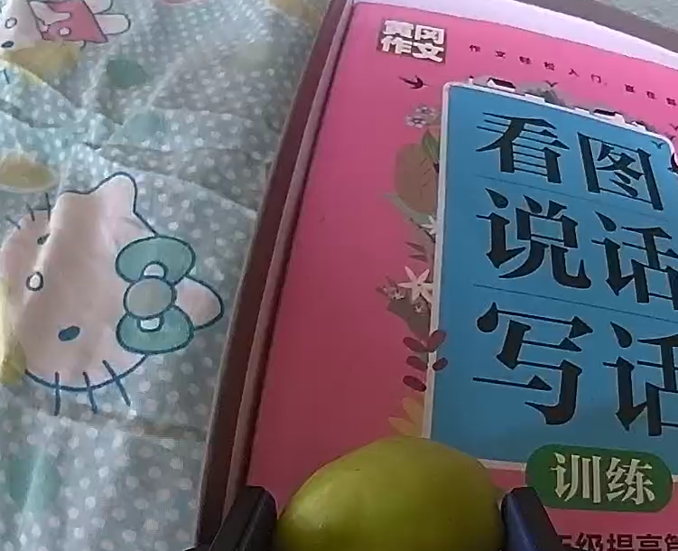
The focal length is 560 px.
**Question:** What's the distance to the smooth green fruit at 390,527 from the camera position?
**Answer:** That's 9.8 centimeters.

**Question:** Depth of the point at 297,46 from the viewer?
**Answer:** Somewhere near 23.4 centimeters.

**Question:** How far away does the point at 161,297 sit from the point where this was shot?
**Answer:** Roughly 17.2 centimeters.

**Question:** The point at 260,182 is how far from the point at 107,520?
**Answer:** ~12.3 centimeters

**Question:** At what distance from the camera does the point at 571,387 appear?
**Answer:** 16.1 centimeters, roughly.

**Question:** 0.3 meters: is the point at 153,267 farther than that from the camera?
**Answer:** Nope.

